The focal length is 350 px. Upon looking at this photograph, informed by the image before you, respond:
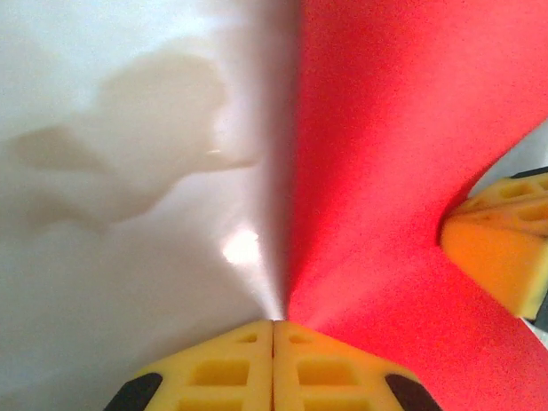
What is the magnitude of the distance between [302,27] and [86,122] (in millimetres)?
52

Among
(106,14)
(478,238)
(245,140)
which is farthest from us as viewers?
(478,238)

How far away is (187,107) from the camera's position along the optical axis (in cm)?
7.0

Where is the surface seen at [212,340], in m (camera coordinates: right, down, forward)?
(-0.014, 0.030, 0.078)

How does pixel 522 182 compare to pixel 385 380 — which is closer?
pixel 385 380

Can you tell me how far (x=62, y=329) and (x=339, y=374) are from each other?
5.5 centimetres

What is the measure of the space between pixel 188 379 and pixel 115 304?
21 mm

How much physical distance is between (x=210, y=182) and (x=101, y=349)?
41mm

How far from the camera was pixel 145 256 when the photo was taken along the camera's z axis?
0.071 metres

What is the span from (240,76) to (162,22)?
1.8cm

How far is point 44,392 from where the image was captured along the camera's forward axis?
6.5 cm

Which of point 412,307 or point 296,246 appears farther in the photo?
point 412,307

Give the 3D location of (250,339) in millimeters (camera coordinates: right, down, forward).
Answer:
(-6, 31, 81)

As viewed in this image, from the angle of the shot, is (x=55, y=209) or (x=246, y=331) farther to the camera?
(x=246, y=331)

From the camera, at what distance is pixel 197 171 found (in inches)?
2.91

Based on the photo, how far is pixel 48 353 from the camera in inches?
2.52

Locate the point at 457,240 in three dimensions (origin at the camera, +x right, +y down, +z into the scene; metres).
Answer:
(0.069, 0.013, 0.130)

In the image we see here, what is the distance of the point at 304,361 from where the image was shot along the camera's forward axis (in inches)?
2.75

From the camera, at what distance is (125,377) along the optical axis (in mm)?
74

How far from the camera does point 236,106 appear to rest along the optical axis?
0.076 m

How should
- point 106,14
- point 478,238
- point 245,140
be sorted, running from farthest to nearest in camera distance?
1. point 478,238
2. point 245,140
3. point 106,14

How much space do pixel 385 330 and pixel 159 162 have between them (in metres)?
0.102

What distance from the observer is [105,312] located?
69mm
